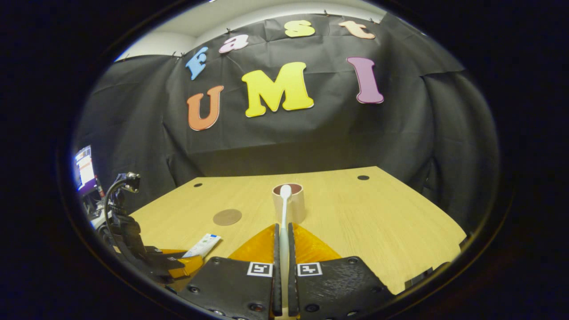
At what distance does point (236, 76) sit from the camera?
660 mm

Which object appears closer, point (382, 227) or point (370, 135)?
point (382, 227)

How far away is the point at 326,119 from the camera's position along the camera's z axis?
2.010ft

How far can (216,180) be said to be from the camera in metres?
0.749

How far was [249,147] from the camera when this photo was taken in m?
0.720

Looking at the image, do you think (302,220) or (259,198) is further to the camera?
(259,198)

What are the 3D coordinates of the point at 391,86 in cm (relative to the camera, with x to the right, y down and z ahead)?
(54.3, -45.5, 46.1)

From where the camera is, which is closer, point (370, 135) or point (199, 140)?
point (370, 135)

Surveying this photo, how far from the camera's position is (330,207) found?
0.369 meters

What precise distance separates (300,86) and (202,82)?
70.3cm

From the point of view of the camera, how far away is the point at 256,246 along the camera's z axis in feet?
0.286

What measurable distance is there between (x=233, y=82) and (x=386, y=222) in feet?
3.247

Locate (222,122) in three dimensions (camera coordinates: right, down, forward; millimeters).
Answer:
(-366, -271, 729)

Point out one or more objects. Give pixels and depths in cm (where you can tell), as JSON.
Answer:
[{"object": "coaster", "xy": [227, 217], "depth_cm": 36.3}, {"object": "monitor", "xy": [84, 169]}, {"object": "white toothbrush", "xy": [284, 213]}]

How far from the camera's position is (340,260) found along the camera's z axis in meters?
0.060

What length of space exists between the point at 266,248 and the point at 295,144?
0.626 m

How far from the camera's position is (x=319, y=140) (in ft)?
2.155

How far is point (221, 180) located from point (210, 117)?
43.6 centimetres
